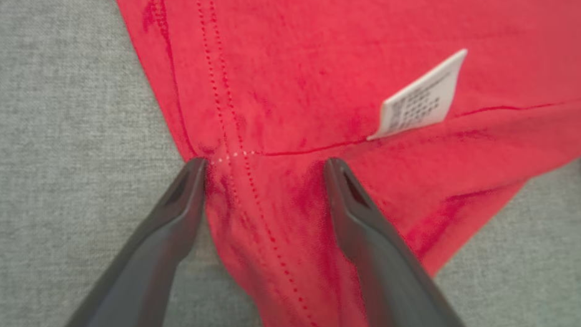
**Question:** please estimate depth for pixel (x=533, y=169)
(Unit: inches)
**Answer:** It's roughly 5.1 in from the lens.

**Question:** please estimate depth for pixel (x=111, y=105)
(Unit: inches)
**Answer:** It's roughly 3.8 in from the lens.

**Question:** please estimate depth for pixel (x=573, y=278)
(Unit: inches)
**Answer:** It's roughly 5.1 in from the lens.

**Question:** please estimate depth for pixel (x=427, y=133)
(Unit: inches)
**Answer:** It's roughly 4.7 in from the lens.

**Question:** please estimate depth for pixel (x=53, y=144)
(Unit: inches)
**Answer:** It's roughly 3.5 in from the lens.

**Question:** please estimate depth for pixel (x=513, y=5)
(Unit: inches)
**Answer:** It's roughly 5.4 in from the lens.

